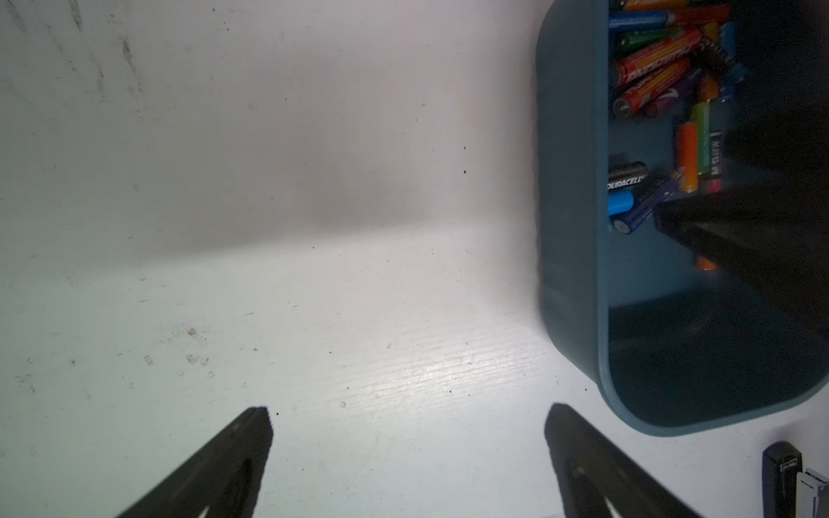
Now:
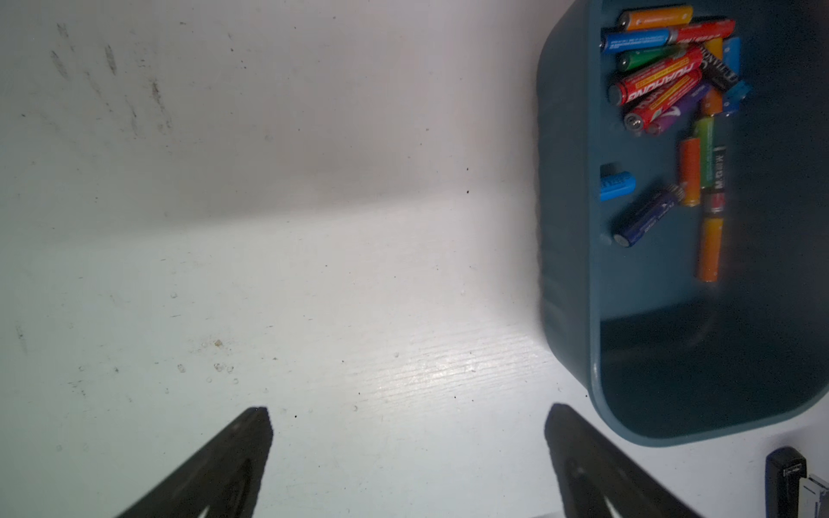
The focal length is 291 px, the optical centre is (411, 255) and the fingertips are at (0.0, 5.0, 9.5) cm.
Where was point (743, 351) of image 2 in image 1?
[744, 339]
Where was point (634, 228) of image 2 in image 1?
[635, 214]
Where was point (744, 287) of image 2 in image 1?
[742, 275]
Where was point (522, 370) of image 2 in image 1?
[520, 362]
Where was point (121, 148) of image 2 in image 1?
[85, 112]
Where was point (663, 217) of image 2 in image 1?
[664, 204]
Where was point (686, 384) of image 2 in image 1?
[690, 373]
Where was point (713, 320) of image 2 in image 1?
[712, 309]
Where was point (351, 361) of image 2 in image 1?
[339, 352]
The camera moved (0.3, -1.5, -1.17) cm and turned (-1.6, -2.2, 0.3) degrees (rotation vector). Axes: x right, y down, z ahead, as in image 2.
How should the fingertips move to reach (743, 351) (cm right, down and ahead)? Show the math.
Same point in image 1: (744, 339)
Lens distortion: small
With the camera's turn undone = (744, 339) rotated by (1.6, 2.2, -0.3) degrees = (769, 332)
Parallax in x = 769 - 743 = 26 px
Pixels from centre = 769 - 411 = 358 px
Depth = (focal length × move right - pixels from centre × move ahead) / parallax = (291 × 0.3 - 358 × (-1.17)) / 26 = (87.3 - (-418.86)) / 26 = 506.16 / 26 = 19.5 cm
Right of the camera ≈ 22.4 cm
Down from the camera ≈ 6.0 cm
Offset = (right, down, depth) - fingertips = (22.4, 6.0, 19.5) - (0.0, 5.0, 9.5) = (22.4, 1.0, 10.0) cm
If I closed now, would that point be between the fingertips? no
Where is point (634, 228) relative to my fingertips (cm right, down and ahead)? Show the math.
Same point in image 1: (635, 214)
Lens distortion: small
With the camera's turn undone = (635, 214) rotated by (1.6, 2.2, -0.3) degrees = (654, 203)
Parallax in y = 203 - 228 = -25 px
Pixels from centre = 203 - 255 = -52 px
Depth = (focal length × move down - pixels from centre × move ahead) / parallax = (291 × (-1.5) - (-52) × (-1.17)) / (-25) = (-436.5 - 60.84) / (-25) = -497.34 / (-25) = 19.9 cm
Right of the camera = (x - centre x) × depth / focal length = (634 - 411) × 19.9 / 291 = 15.2 cm
Down from the camera = (y - centre y) × depth / focal length = (228 - 255) × 19.9 / 291 = -1.8 cm
Offset = (right, down, depth) - fingertips = (15.2, -1.8, 19.9) - (0.0, 5.0, 9.5) = (15.2, -6.8, 10.4) cm
If I closed now, would that point be between the fingertips? no
